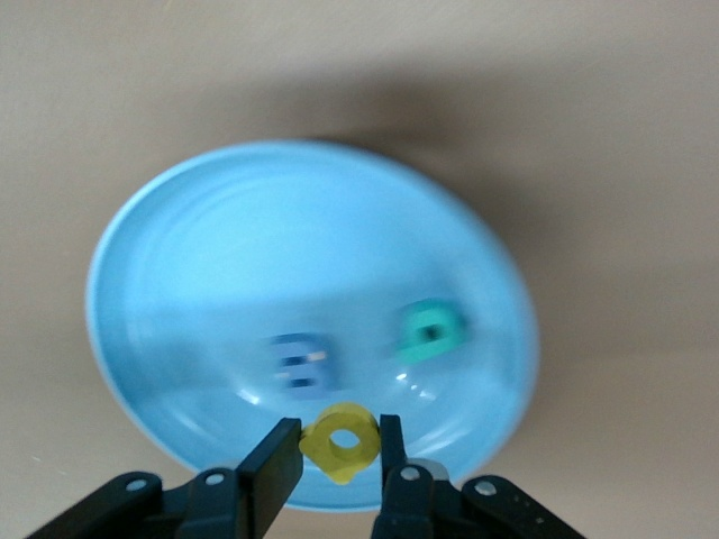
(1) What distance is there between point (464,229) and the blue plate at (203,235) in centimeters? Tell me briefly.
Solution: About 10.8 cm apart.
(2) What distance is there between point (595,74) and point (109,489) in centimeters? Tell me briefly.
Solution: About 19.9 cm apart.
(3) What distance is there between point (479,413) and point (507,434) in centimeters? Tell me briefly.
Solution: About 4.0 cm apart.
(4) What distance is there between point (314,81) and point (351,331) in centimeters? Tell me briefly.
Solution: About 10.8 cm apart.
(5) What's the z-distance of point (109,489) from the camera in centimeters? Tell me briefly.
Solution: Point (109,489) sits about 10.9 cm away.
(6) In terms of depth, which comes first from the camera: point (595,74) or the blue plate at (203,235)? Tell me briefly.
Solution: The closer one is point (595,74).
